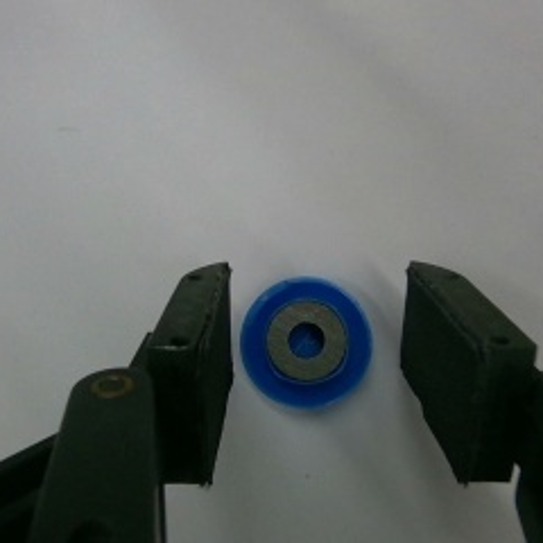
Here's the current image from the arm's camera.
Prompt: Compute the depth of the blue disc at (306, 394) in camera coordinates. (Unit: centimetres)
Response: 10.8 cm

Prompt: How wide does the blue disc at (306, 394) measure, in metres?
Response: 0.029 m

